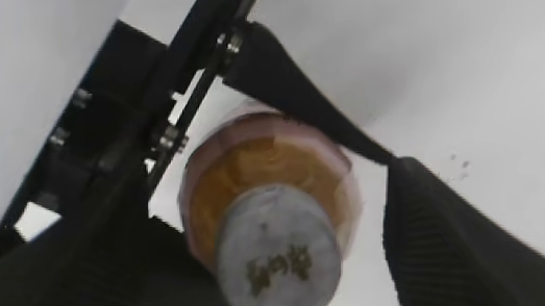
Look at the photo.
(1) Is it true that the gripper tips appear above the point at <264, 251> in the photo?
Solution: yes
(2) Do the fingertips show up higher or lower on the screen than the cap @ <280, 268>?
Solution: higher
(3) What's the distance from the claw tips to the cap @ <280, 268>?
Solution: 0.016m
